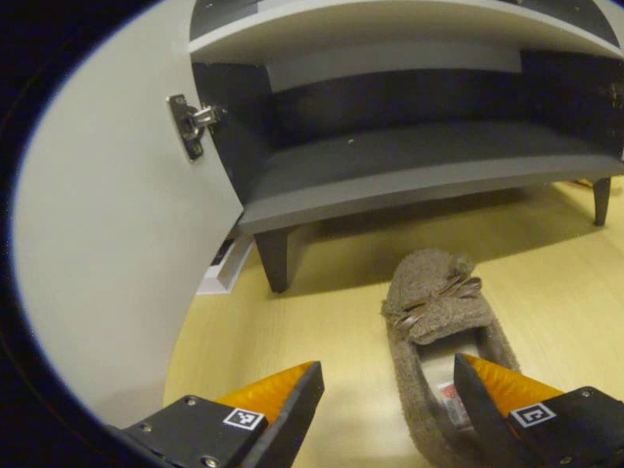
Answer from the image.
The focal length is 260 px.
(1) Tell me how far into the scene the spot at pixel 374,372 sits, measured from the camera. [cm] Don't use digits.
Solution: nineteen centimetres
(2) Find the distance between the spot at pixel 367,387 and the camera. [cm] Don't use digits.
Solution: nineteen centimetres
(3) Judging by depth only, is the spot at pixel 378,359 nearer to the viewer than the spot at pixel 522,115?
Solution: yes
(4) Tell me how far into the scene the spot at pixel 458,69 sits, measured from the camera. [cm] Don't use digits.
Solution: twenty-nine centimetres
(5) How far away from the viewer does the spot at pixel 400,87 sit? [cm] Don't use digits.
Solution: thirty-four centimetres
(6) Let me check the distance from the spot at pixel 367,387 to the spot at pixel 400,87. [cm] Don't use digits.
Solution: forty-seven centimetres
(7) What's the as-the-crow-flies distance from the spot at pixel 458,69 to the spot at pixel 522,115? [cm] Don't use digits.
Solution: seventeen centimetres
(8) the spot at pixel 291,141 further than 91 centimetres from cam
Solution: no
